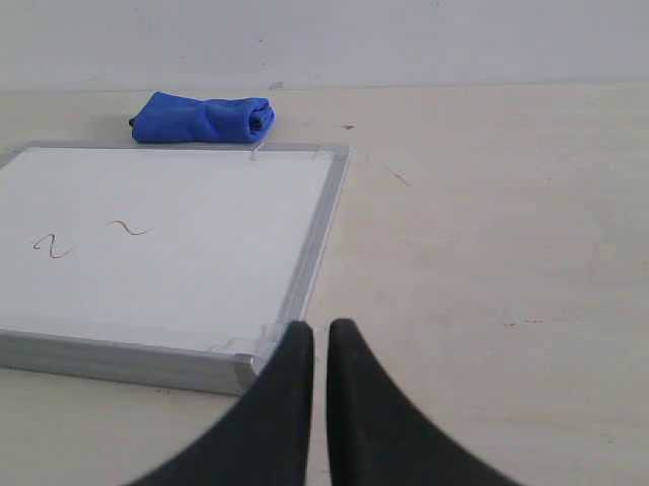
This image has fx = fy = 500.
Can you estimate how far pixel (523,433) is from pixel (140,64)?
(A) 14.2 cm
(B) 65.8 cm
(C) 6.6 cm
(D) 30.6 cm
(B) 65.8 cm
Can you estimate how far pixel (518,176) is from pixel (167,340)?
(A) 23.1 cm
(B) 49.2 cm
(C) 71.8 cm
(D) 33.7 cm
(D) 33.7 cm
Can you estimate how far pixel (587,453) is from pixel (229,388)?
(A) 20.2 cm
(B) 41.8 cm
(A) 20.2 cm
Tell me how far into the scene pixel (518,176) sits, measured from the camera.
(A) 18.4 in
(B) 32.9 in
(A) 18.4 in
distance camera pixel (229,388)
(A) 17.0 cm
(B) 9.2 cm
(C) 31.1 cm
(C) 31.1 cm
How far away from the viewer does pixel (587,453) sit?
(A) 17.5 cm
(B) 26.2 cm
(B) 26.2 cm
